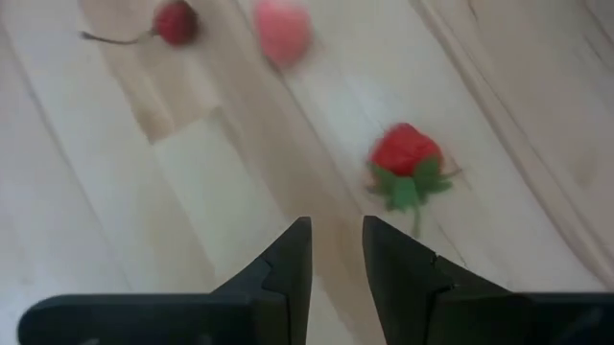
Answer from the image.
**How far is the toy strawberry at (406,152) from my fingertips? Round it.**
About 5 centimetres.

